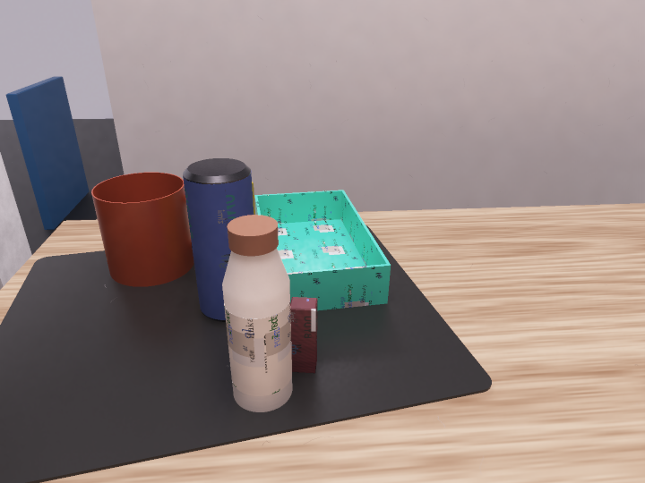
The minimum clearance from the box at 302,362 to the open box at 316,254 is 2.4 in.
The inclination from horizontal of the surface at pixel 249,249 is 90°.
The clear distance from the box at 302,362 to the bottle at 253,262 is 0.2 in.
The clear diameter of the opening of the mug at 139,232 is 3.3 in.
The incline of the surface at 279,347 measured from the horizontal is 90°.
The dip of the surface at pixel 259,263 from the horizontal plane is 72°.
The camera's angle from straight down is 63°.
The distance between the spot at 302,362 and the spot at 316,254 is 7.2 in.
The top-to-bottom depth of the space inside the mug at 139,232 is 3.3 in.
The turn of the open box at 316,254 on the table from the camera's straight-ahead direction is 11°.
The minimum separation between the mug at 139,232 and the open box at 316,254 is 1.5 in.
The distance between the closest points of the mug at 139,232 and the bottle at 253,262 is 6.3 in.
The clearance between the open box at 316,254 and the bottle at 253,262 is 2.7 in.
